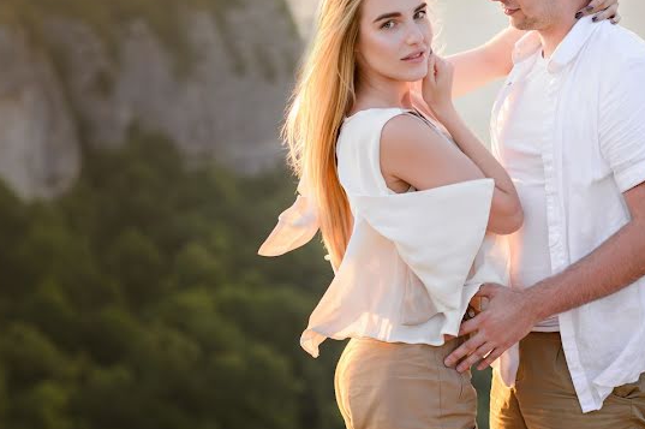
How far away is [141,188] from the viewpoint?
39.0m

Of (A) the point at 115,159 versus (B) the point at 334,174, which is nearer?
(B) the point at 334,174

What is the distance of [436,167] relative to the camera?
153 inches

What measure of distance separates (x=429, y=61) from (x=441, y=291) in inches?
28.9

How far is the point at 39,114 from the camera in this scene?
33656 millimetres

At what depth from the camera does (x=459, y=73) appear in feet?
15.8

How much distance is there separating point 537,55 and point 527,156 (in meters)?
0.38

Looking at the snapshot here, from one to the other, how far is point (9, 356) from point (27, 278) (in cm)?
275

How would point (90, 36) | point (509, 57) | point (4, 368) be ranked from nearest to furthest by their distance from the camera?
point (509, 57)
point (4, 368)
point (90, 36)

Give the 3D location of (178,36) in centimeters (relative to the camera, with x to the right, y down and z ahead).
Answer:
(-459, -566, 4035)

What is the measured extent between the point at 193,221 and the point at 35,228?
24.7 feet

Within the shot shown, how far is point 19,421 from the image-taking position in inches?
1196

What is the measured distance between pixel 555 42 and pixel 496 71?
1.93 ft

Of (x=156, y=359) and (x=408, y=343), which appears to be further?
(x=156, y=359)

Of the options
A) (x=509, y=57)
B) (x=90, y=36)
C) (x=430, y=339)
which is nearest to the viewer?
(x=430, y=339)

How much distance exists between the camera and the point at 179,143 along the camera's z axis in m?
40.5

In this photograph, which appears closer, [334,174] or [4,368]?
[334,174]

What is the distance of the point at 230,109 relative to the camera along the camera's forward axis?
4209cm

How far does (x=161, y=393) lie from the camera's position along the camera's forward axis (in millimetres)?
33902

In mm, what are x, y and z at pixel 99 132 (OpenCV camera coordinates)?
(-6622, -2422, 37689)

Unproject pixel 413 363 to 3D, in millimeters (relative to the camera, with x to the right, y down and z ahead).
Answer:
(281, 457, 3923)

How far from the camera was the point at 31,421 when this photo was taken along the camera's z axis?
30.6 m

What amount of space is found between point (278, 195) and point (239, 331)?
8.15m
